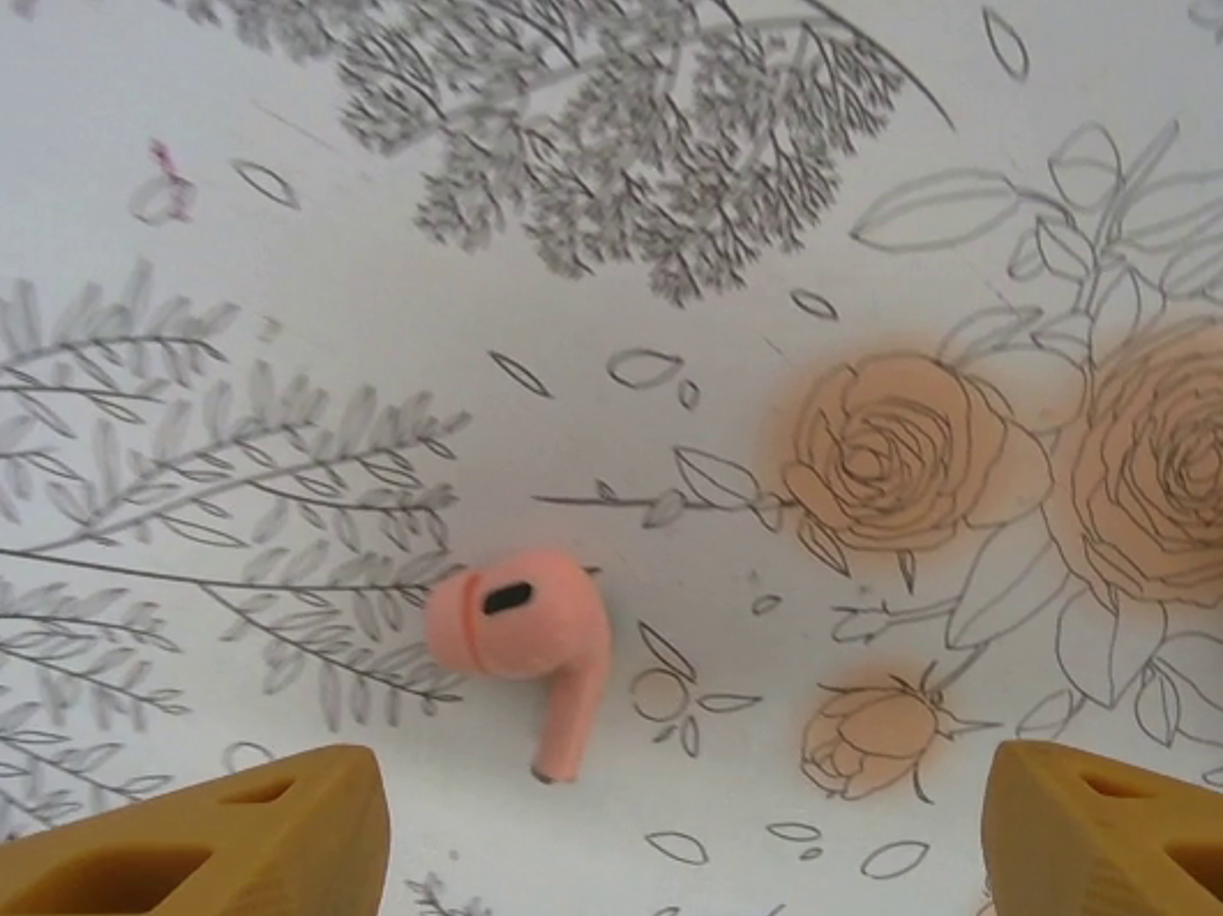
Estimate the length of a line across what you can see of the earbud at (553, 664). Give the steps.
True span ≈ 2.6 cm
Edge pixels: (472, 570), (597, 715)
Apparent span = √((597 − 472)² + (715 − 570)²) = 191 px
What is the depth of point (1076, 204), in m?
0.111
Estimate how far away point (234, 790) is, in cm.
8.1
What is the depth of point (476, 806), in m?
0.124
